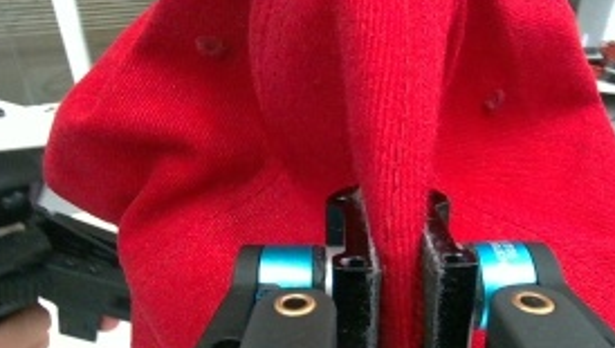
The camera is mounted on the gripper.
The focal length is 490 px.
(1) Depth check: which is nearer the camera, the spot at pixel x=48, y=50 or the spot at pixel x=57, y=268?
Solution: spot at pixel x=57, y=268
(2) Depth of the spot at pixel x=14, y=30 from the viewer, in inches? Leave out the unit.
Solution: 78.7
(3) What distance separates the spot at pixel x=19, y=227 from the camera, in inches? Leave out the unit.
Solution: 8.7
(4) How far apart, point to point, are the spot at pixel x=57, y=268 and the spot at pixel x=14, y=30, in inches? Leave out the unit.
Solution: 84.7
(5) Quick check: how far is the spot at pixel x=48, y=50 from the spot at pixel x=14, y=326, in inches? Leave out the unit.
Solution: 84.4
